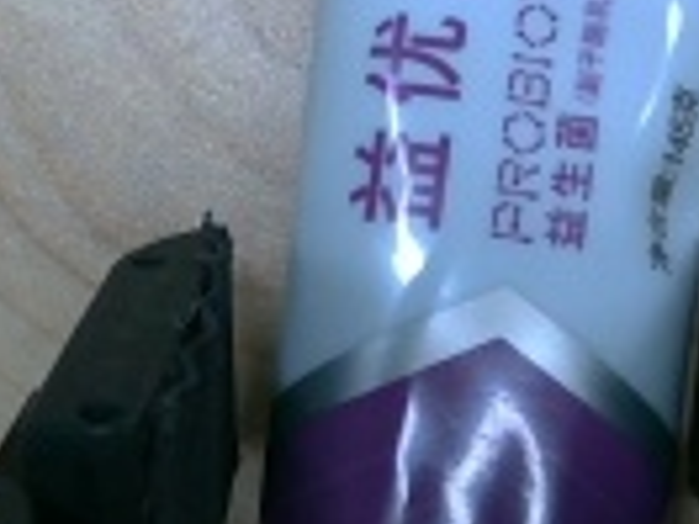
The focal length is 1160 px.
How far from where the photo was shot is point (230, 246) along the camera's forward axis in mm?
108

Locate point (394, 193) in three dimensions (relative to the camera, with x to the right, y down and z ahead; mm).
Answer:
(4, -6, 96)

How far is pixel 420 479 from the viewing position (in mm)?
92

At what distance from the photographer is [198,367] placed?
0.080 m

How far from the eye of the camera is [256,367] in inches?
3.90

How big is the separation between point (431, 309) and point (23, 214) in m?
0.046

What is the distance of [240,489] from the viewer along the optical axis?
0.097 metres

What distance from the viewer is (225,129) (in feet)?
0.382

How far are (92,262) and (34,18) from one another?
2.6 cm

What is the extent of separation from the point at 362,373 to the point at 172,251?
0.018 metres

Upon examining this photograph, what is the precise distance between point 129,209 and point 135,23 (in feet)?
0.063

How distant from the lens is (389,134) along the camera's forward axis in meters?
0.097

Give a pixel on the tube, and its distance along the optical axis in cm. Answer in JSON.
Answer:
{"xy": [521, 267], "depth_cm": 9.5}

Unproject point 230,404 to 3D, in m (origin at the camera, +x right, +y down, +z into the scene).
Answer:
(-0.009, 0.011, 0.091)

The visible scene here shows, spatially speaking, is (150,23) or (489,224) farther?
(150,23)

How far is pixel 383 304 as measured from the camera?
95 millimetres

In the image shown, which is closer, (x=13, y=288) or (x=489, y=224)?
(x=489, y=224)
